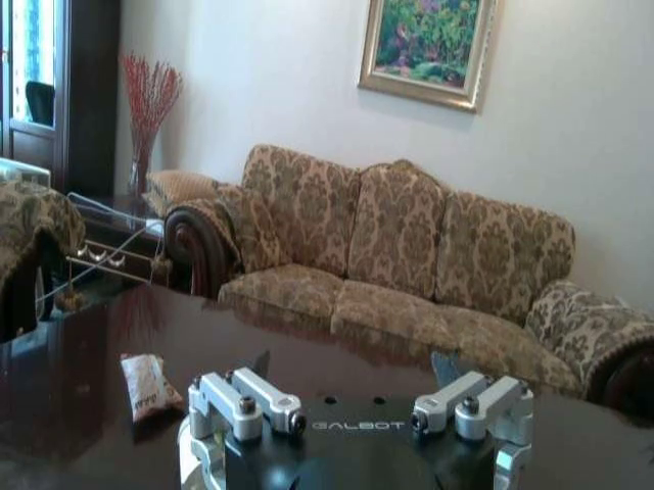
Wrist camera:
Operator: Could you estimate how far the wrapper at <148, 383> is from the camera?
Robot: 0.60 m.
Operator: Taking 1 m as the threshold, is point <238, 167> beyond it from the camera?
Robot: Yes.
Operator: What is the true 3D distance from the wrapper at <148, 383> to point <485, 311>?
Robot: 1.86 m.
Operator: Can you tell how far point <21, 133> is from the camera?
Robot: 2.20 m.
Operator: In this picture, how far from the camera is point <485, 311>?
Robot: 1.97 m.
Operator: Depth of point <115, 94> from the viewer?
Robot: 2.50 m.
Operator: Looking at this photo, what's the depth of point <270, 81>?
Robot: 2.40 m.
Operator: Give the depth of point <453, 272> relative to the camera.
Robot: 2.01 m.
